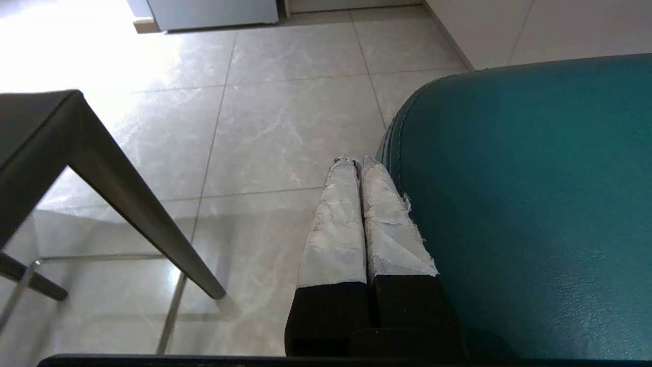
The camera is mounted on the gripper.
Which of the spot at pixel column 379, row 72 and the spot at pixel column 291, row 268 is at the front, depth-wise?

The spot at pixel column 291, row 268

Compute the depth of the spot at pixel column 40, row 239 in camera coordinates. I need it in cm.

88.6 cm

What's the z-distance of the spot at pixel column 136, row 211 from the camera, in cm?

46.6 cm

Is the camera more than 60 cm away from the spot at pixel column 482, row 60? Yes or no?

Yes

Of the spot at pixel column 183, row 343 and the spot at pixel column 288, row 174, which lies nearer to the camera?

The spot at pixel column 183, row 343

